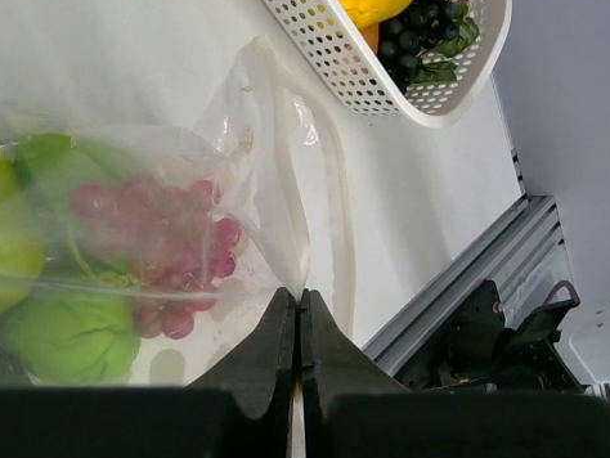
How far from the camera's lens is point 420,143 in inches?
21.44

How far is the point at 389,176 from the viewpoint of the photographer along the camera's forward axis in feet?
1.683

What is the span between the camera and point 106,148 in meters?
0.324

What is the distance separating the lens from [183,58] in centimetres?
36.8

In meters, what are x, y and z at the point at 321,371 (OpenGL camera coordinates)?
(0.003, -0.024, -0.084)

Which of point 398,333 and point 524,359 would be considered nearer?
point 524,359

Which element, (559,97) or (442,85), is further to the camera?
(559,97)

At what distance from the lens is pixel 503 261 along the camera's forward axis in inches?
25.53

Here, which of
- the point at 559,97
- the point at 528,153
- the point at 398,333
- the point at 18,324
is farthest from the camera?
the point at 528,153

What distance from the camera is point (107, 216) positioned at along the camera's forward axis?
0.317 meters

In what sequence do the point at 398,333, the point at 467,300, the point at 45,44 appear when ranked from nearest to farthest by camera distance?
the point at 45,44 → the point at 398,333 → the point at 467,300

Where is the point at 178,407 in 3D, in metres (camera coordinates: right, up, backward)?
(-0.008, -0.012, -0.032)

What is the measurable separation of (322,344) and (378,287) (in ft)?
1.357

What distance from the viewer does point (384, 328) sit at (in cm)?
50.5

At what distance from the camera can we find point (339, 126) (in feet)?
1.532

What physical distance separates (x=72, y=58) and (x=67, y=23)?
22 mm

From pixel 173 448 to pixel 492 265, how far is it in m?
0.644

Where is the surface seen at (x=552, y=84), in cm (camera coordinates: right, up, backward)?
(32.9, 19.2, -66.1)

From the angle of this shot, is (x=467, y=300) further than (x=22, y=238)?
Yes

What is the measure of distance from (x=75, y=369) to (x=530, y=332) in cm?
39.8

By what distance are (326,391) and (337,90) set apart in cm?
40.0

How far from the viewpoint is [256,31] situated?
1.343ft

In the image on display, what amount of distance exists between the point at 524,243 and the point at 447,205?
0.180 m
